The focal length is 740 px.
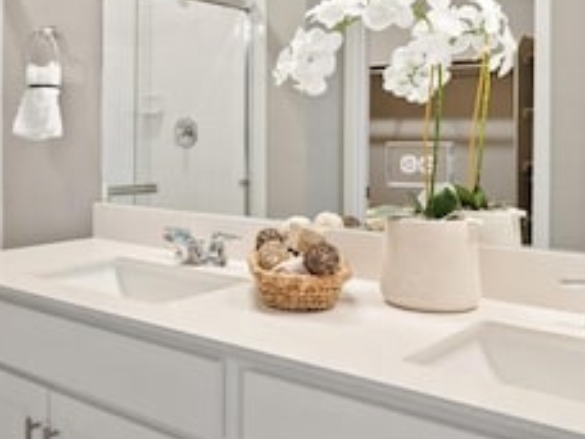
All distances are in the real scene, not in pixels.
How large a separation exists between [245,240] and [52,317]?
58 cm

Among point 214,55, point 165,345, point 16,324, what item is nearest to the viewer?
point 165,345

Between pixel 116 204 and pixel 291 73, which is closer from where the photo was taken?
pixel 291 73

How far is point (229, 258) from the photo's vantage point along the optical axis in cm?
185

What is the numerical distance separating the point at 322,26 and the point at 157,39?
1.87 ft

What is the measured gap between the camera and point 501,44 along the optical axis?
56.9 inches

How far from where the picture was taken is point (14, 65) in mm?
2283

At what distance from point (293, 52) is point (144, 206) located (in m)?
0.68

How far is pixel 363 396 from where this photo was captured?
1.05 metres

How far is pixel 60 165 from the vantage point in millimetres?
2226

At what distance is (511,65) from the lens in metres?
1.46

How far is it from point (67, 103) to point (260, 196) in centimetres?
77

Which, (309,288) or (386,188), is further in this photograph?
(386,188)

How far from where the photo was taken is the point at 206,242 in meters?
1.87

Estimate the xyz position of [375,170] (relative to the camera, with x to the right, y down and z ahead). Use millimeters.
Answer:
(166, -111, 1632)

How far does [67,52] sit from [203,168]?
24.5 inches

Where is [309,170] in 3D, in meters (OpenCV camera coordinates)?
(0.03, -0.12, 1.73)

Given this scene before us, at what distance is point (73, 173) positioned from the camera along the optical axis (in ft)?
7.23

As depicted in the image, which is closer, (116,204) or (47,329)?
(47,329)

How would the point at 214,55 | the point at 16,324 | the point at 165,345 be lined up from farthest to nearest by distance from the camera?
the point at 214,55 → the point at 16,324 → the point at 165,345

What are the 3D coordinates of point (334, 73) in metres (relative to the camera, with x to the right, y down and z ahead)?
(0.08, -0.33, 1.64)

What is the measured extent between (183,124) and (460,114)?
778mm

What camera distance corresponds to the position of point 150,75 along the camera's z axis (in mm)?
2028
